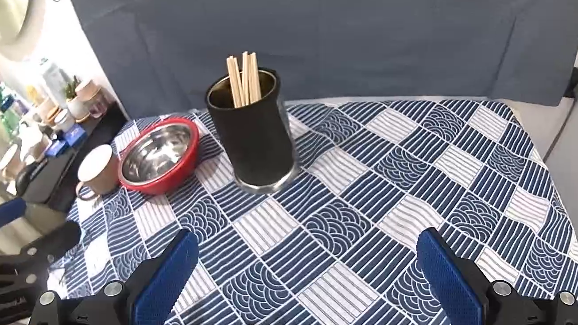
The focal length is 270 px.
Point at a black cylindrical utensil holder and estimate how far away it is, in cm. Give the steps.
Position in the image: (254, 133)
Edge pixels: (220, 141), (288, 125)
Size in the image = √((288 - 220)² + (141 - 125)²) = 70 px
Actual size ≈ 9.9 cm
Distance = focal length · actual size / size in the image = 270 · 9.9 / 70 = 38.2 cm
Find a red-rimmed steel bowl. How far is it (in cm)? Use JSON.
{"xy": [155, 163], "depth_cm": 48.8}
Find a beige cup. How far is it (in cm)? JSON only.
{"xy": [99, 167], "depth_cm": 43.6}
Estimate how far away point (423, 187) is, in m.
0.392
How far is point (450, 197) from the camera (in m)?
0.371
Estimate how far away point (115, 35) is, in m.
0.470
